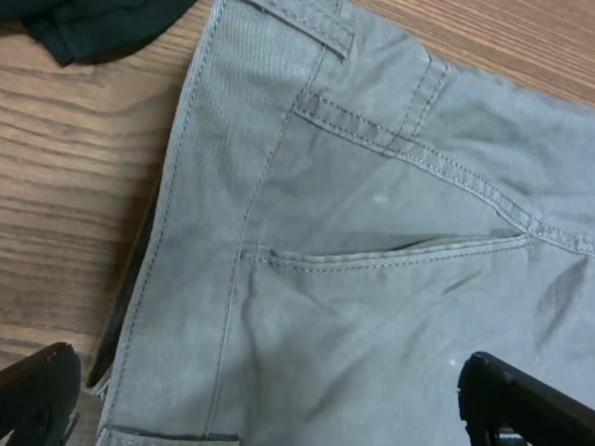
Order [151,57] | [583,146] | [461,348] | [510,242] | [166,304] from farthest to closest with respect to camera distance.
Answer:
1. [583,146]
2. [510,242]
3. [461,348]
4. [151,57]
5. [166,304]

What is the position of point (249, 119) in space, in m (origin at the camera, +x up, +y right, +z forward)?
(0.049, -0.023, 0.188)

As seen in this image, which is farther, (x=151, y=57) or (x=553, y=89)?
(x=553, y=89)

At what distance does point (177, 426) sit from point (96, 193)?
10.8 centimetres

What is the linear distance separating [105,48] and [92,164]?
0.052 meters

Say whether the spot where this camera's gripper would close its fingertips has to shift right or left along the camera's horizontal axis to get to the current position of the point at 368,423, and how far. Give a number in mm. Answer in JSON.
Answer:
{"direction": "right", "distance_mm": 42}

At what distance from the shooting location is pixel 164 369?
16.7 cm

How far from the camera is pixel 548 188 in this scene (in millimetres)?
276

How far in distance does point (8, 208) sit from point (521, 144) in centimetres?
28.7

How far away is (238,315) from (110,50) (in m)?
0.136

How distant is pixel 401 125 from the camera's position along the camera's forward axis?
23.0cm

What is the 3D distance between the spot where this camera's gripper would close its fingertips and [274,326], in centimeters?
10.0

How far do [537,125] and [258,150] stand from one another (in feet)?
0.614

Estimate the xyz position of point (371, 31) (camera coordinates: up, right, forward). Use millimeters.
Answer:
(102, 39, 217)

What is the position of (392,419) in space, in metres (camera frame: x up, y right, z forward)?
(-0.101, 0.049, 0.210)

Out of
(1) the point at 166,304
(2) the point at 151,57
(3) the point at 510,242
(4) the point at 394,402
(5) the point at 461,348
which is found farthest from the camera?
(3) the point at 510,242

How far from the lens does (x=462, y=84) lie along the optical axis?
24.0cm

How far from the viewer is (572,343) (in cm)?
26.5

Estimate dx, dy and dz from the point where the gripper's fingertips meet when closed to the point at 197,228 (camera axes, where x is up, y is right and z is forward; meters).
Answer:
(0.031, -0.038, 0.083)

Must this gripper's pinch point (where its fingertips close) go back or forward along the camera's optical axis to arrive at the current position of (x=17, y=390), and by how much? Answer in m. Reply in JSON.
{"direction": "back", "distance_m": 0.025}

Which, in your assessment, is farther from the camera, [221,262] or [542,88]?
[542,88]

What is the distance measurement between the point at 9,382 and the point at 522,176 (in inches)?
11.26

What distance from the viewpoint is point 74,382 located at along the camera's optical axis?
0.300ft

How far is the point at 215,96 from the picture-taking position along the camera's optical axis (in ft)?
0.579

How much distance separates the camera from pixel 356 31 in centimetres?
21.2

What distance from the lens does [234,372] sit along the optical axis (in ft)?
0.600

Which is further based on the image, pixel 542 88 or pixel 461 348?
pixel 542 88
